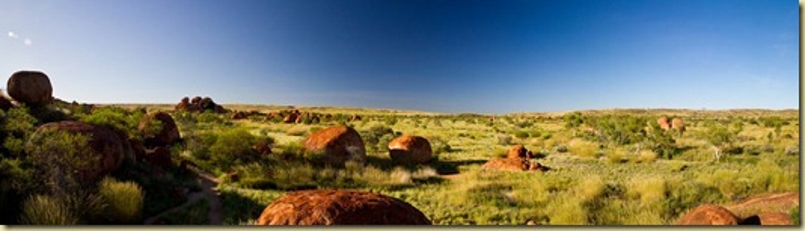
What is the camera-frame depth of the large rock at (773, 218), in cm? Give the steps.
Opposite edges: (759, 219), (792, 219)
Actual size parallel to the image plane ≈ 35.0 cm
Size in pixels = 792 - 759 = 33 px
Focal length ≈ 520 px
Depth = focal length * actual size / size in pixels = 520 * 35.0 / 33 = 551.5 cm
